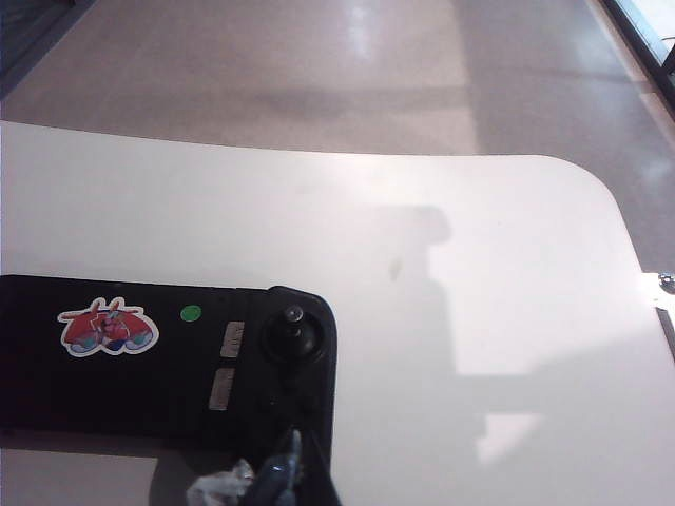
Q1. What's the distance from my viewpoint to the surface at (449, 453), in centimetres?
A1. 23.7 centimetres or so.

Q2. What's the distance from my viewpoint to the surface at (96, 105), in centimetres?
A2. 160.4 centimetres or so.

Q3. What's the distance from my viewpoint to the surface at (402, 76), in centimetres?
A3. 181.4 centimetres or so.

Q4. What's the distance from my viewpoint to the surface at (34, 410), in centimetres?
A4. 21.3 centimetres or so.

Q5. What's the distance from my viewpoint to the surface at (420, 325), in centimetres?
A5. 28.2 centimetres or so.

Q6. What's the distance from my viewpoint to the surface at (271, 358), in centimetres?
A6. 22.1 centimetres or so.

